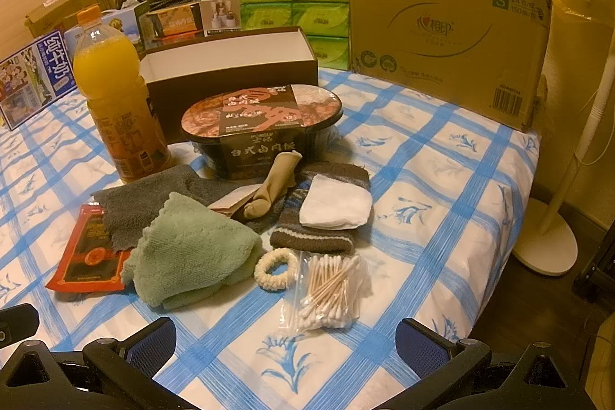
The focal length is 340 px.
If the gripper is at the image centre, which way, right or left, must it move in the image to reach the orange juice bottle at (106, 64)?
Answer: left
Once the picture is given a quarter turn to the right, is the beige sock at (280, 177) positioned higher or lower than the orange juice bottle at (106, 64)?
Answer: lower
